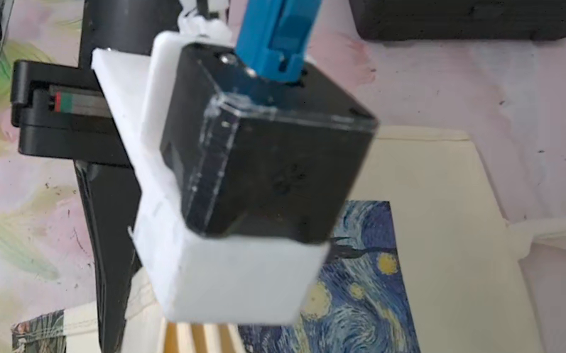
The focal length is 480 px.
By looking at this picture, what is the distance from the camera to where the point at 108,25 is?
6.10 inches

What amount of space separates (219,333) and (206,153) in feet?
0.23

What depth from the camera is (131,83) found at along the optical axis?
0.13m

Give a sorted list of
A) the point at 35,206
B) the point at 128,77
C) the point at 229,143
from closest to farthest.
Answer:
the point at 229,143, the point at 128,77, the point at 35,206

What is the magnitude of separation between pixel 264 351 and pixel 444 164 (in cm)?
23.5

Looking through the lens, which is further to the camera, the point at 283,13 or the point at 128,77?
the point at 128,77

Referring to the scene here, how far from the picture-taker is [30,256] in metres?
0.39

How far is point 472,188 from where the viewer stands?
49.3 cm

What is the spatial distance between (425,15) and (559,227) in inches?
8.79

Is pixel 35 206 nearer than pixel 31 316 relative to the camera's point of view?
No

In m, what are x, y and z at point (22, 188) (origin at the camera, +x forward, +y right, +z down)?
(0.417, -0.250, 0.013)

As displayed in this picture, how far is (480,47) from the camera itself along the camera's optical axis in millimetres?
608

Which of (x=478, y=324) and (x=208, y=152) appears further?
(x=478, y=324)

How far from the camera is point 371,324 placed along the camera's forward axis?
43.2cm

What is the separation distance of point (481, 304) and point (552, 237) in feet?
0.31

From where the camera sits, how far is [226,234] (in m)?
0.08

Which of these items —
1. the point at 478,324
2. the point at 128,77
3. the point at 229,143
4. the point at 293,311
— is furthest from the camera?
the point at 478,324

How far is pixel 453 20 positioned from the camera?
1.860 ft

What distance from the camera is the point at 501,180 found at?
1.737 ft

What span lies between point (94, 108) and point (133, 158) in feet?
0.18

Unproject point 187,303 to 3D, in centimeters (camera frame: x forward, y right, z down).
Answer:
(8.9, -1.8, 2.2)

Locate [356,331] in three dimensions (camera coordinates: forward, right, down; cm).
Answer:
(42.6, 5.1, 11.4)

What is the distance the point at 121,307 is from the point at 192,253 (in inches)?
3.96
